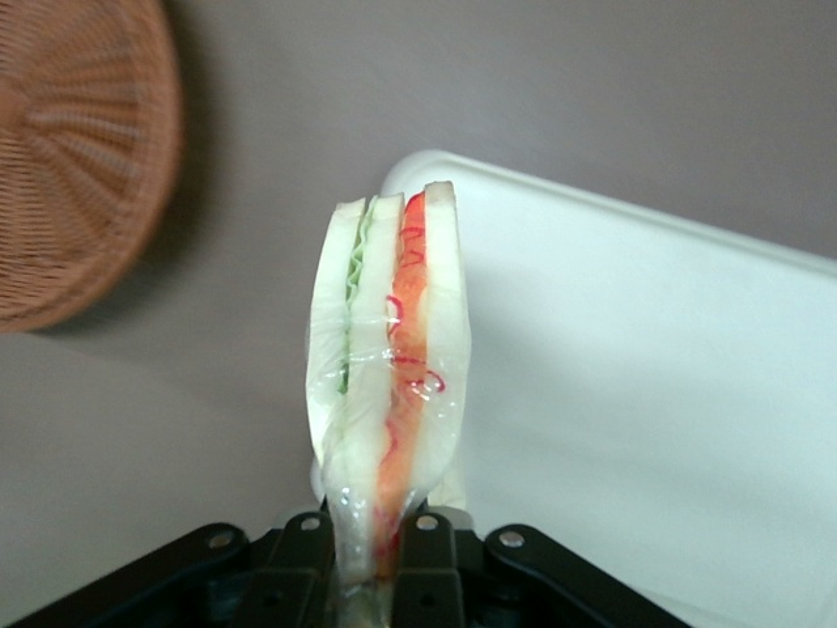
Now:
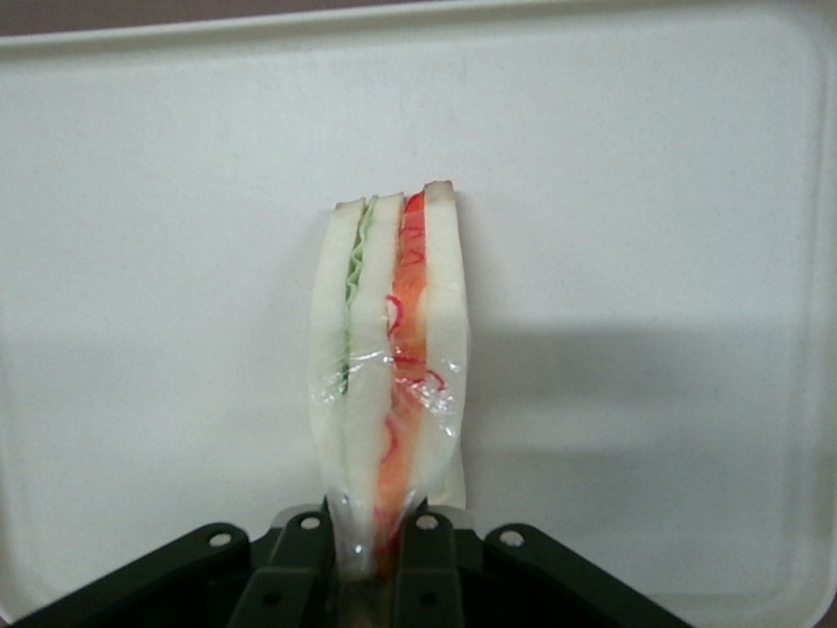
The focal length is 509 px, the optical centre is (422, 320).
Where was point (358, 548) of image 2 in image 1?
moved
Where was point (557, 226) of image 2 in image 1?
[764, 386]
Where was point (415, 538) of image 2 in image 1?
on the gripper
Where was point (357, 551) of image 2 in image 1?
moved
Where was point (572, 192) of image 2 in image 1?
[782, 370]
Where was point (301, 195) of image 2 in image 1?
[614, 311]
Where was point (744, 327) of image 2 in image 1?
out of view
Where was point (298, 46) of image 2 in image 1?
[652, 223]
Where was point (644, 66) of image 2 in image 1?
out of view
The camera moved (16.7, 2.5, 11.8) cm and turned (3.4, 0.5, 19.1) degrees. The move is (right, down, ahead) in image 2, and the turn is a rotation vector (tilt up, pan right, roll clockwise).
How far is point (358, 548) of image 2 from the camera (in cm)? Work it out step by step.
Match in image 1: it moved, so can't triangulate
Depth: about 12.0 cm
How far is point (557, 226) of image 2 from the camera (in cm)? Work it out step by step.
Match in image 1: (764, 386)
Lens distortion: small
With the camera's turn undone = (764, 386) rotated by (-3.4, -0.5, -19.1) degrees = (766, 301)
Disparity in x = 766 - 557 = 209 px
Pixels from centre = 766 - 422 = 344 px
Depth = (focal length * move right - pixels from centre * move ahead) / disparity = (509 * 16.7 - 344 * 11.8) / 209 = (8500.3 - 4059.2) / 209 = 4441.1 / 209 = 21.2 cm
